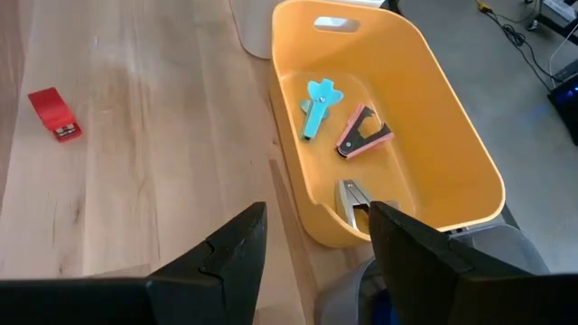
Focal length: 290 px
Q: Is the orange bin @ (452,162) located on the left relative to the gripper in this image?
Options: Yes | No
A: No
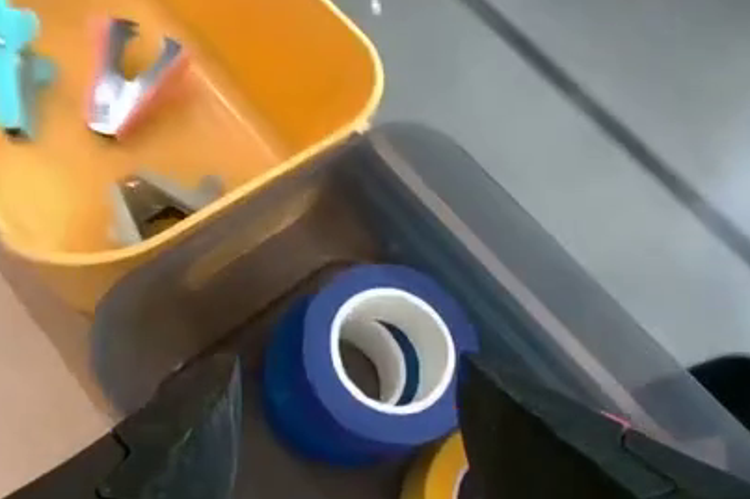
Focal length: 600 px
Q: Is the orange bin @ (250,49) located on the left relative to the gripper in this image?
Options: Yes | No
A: Yes
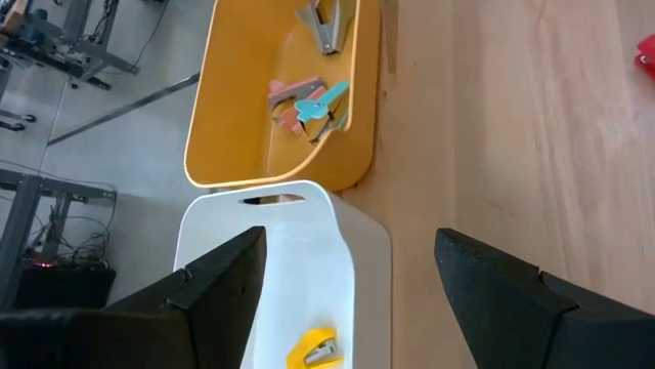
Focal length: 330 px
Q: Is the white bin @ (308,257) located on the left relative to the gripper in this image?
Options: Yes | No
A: Yes
